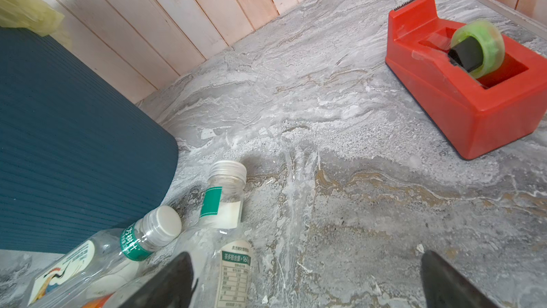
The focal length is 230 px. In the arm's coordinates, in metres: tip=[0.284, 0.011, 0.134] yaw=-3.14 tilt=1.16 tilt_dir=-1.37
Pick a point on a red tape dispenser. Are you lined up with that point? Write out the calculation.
Red tape dispenser: pixel (473, 84)
Going straight down, the gripper lands at: (367, 290)
Error right in the image ≈ 0.109 m
Error up in the image ≈ 0.107 m
Image right, in the arm's axes = (cos(yaw), sin(yaw)) = (cos(-3.14), sin(-3.14)) = (-1.000, -0.002)
Image up, in the arm's axes = (-sin(yaw), cos(yaw)) = (0.002, -1.000)
Move = error right × image right + error up × image up = 0.109 × (-1.000, -0.002) + 0.107 × (0.002, -1.000) = (-0.109, -0.107) m
New position = tip + move = (0.284, 0.011) + (-0.109, -0.107) = (0.175, -0.096) m
Length of the move = √((-0.109)² + (-0.107)²) = 0.153 m
Lined up (within 0.02 m)? 0.153 ≥ 0.02, so no
